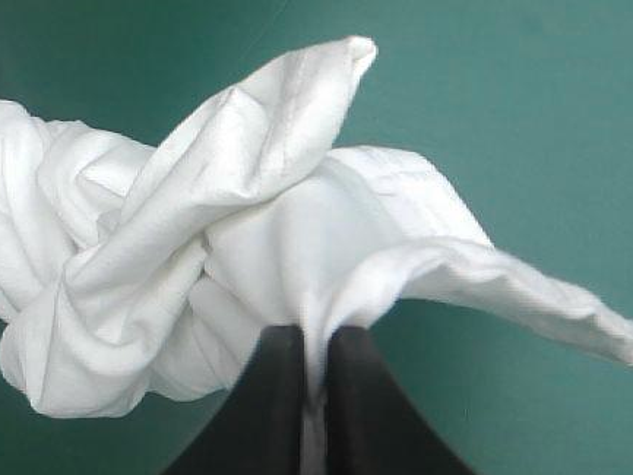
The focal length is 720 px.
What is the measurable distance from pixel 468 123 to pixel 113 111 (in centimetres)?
17.7

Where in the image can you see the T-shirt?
[133,222]

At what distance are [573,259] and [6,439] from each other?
0.280 metres

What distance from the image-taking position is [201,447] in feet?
0.274

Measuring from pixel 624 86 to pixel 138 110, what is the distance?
235 mm

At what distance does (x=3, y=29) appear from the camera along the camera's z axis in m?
0.371

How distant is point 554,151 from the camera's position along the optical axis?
33.8 centimetres

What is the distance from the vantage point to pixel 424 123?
0.346 m

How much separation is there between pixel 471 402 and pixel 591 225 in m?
0.097

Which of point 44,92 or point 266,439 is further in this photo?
point 44,92

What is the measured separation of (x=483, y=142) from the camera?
13.47 inches

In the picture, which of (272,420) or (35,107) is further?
(35,107)

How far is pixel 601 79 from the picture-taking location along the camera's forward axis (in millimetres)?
339

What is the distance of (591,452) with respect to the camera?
32.7 cm

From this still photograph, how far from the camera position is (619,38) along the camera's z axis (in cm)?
34.0

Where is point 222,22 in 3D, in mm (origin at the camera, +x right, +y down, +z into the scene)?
(-48, -109, 360)

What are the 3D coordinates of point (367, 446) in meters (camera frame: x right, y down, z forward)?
(0.006, 0.024, 0.084)
